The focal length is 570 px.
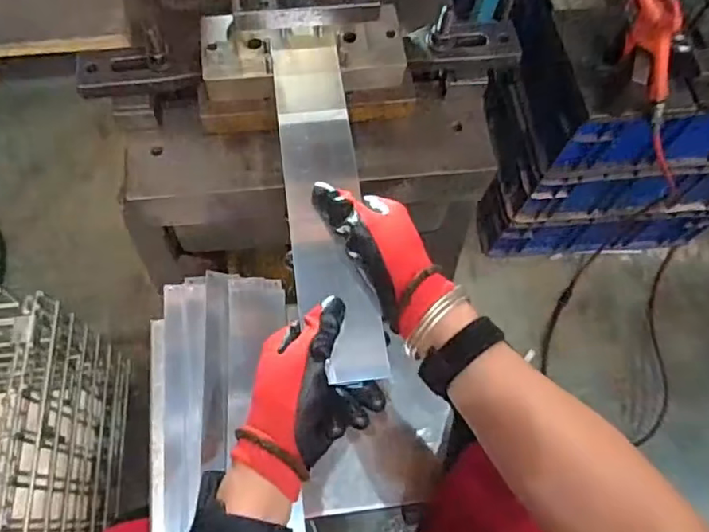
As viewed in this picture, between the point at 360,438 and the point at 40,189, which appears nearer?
the point at 360,438

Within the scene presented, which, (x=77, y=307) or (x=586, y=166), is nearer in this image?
(x=586, y=166)

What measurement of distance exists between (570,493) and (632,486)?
3.4cm

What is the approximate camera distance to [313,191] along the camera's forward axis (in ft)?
1.533

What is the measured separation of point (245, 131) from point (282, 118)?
69 millimetres

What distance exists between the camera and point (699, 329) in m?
1.254

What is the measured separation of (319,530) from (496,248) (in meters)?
0.683

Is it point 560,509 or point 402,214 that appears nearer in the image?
point 560,509

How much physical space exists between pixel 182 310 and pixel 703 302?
119.6 cm

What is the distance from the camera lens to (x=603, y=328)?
1269 mm

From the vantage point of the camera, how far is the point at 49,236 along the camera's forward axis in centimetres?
125.8

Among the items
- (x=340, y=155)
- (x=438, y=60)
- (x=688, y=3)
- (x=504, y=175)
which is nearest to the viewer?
(x=340, y=155)

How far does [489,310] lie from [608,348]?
25.4 cm

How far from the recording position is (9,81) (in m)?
1.301

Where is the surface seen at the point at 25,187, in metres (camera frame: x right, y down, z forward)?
(-0.752, -0.179, 1.274)

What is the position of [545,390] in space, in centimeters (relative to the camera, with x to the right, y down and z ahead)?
(12.2, 8.0, 37.7)

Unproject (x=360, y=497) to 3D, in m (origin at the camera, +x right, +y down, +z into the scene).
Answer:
(0.006, 0.234, 0.584)

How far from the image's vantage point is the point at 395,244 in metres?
0.426

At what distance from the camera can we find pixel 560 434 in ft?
1.192

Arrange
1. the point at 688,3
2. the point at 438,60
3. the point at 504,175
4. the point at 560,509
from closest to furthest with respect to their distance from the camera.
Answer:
1. the point at 560,509
2. the point at 438,60
3. the point at 688,3
4. the point at 504,175

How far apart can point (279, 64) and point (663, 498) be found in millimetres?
443

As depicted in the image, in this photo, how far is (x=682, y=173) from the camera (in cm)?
106.5

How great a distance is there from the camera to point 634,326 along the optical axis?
125.8 centimetres
